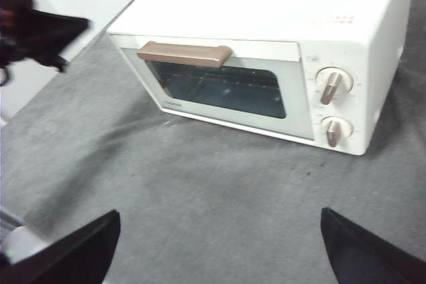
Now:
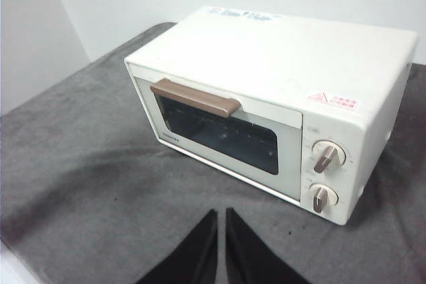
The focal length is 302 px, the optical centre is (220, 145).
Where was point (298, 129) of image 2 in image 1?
[297, 62]
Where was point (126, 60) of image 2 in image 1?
[108, 31]
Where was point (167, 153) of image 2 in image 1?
[173, 121]
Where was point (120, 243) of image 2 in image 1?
[145, 215]
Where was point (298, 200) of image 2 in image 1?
[312, 139]
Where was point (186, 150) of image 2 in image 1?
[191, 113]
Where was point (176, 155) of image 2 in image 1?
[182, 121]
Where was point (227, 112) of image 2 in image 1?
[218, 61]
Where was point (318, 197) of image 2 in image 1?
[331, 131]
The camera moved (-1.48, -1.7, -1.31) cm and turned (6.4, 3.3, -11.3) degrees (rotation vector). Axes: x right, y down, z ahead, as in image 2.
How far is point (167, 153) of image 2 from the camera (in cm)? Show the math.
In image 1: (173, 121)
Lens distortion: small
Corrected for the turn = (173, 121) rotated by (-6.4, -3.3, 11.3) degrees = (158, 144)
Parallax in x = 158 - 167 = -9 px, too small to triangulate
Depth: about 59.5 cm
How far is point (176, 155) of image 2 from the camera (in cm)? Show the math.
In image 1: (182, 121)
Lens distortion: small
Corrected for the turn = (182, 121) rotated by (-6.4, -3.3, 11.3) degrees = (167, 146)
Parallax in x = 167 - 176 = -9 px, too small to triangulate
Depth: about 58.6 cm
